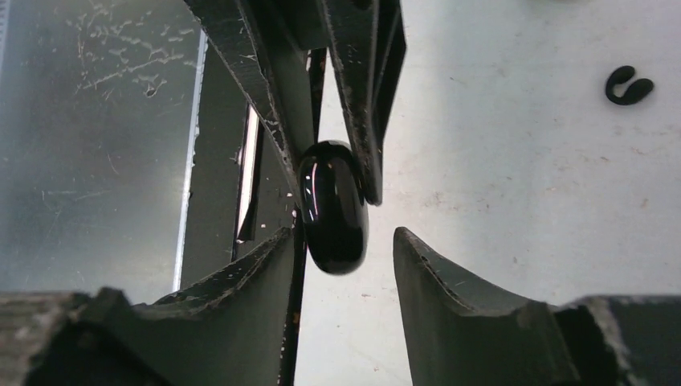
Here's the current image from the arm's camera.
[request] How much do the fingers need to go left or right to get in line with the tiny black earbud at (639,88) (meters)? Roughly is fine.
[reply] 0.20 m right
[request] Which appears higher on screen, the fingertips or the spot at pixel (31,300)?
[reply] the fingertips
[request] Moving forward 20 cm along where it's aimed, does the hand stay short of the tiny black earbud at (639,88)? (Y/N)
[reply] N
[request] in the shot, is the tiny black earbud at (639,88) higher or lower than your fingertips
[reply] higher
